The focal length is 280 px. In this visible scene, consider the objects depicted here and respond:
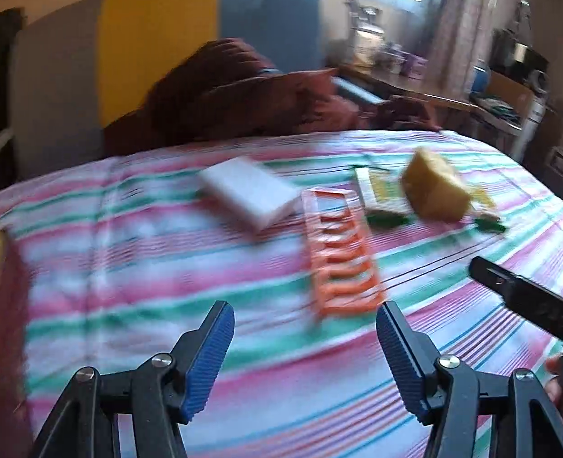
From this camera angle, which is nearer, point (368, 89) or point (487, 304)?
point (487, 304)

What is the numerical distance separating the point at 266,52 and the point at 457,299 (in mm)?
880

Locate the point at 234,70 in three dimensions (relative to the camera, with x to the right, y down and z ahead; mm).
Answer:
(-76, -240, 372)

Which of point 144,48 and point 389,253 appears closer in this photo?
point 389,253

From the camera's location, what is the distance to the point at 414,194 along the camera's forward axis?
30.2cm

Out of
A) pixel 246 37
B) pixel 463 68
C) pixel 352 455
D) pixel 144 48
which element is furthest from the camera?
pixel 463 68

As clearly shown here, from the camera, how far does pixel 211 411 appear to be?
5.23 inches

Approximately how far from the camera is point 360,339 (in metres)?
0.18

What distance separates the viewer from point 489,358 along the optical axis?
0.16m

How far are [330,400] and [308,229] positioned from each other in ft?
0.50

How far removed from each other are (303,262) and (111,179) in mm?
259

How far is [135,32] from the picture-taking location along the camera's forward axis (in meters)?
0.59

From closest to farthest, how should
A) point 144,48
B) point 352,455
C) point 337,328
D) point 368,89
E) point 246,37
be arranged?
point 352,455 < point 337,328 < point 144,48 < point 246,37 < point 368,89

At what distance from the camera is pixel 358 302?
19.2 cm

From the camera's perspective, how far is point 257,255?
231mm

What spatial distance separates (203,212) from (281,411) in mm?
192

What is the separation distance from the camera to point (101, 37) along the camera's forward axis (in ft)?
1.81

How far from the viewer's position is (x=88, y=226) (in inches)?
9.23

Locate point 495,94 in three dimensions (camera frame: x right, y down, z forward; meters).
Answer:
(1.550, -1.012, 1.423)

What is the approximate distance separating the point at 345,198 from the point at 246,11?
781 millimetres

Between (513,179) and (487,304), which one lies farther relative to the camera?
(513,179)

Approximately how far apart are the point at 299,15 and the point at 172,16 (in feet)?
1.38

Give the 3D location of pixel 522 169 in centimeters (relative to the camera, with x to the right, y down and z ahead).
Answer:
(61.4, -15.5, 50.5)
